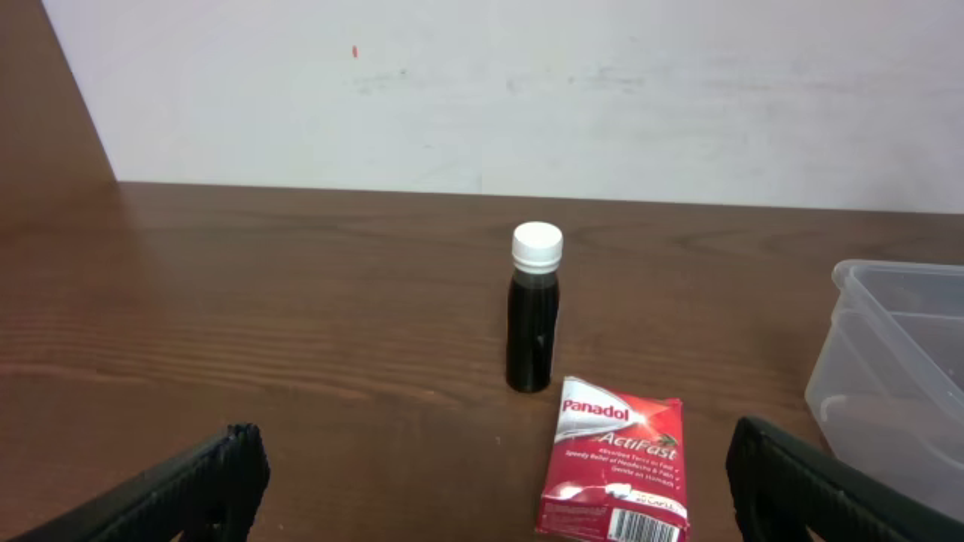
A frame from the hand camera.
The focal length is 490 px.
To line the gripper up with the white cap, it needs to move 0.03 m to the right.
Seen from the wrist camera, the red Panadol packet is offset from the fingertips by 0.06 m to the right.
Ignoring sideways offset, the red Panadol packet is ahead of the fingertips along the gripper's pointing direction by 0.09 m.
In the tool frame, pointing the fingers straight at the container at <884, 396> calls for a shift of 0.21 m to the right and 0.10 m down.
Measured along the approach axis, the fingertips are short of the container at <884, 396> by 0.13 m.
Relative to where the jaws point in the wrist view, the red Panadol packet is 0.12 m down.
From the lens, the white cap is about 0.29 m away.
